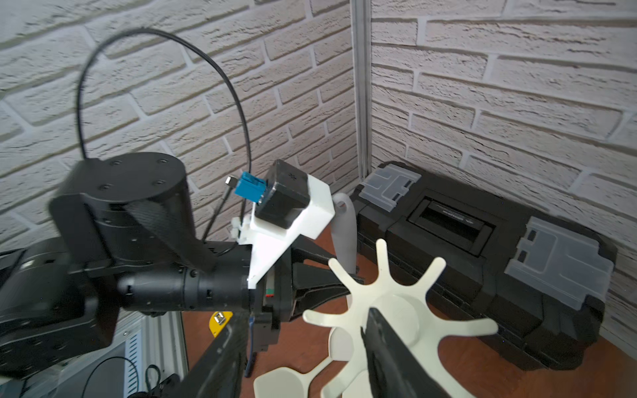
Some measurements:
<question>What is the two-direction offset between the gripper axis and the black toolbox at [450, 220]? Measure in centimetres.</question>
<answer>right: 26.8 cm, down: 14.0 cm</answer>
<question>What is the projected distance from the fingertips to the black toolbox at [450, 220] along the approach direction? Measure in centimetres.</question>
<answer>29.9 cm</answer>
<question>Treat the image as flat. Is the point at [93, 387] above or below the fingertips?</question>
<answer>below</answer>
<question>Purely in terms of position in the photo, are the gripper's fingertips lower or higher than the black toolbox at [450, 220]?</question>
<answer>lower</answer>
